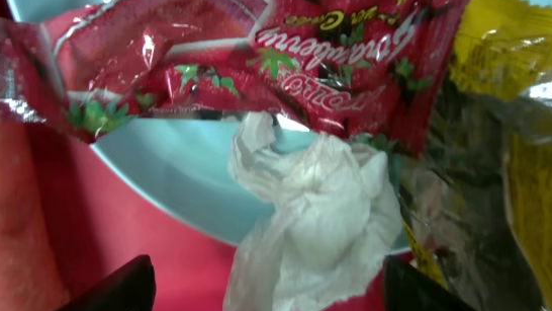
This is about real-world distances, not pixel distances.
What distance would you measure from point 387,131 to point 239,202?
5.4cm

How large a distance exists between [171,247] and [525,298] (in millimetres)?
117

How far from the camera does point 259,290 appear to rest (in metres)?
0.094

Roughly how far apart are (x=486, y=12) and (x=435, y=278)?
0.272 feet

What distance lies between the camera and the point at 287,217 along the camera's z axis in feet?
0.319

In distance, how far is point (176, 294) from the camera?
138 millimetres

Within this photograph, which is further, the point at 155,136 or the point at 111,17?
the point at 155,136

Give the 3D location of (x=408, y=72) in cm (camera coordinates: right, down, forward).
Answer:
(3.6, -2.3, 9.0)

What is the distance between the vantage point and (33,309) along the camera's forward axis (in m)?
0.102

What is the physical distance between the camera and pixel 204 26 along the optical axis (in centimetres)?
8.3

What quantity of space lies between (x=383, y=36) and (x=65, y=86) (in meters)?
0.083

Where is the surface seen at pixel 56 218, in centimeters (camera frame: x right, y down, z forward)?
(-8.3, 2.4, 12.2)

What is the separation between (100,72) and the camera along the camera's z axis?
82 mm

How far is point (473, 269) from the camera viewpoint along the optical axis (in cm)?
10.0

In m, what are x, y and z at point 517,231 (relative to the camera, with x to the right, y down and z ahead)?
(0.069, 0.022, 0.093)

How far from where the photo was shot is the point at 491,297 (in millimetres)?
96

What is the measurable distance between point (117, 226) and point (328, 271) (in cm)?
8.2

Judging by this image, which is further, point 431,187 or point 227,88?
point 431,187

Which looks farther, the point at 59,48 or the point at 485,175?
the point at 485,175

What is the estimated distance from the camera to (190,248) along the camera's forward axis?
132mm

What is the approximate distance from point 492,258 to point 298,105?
0.243 ft
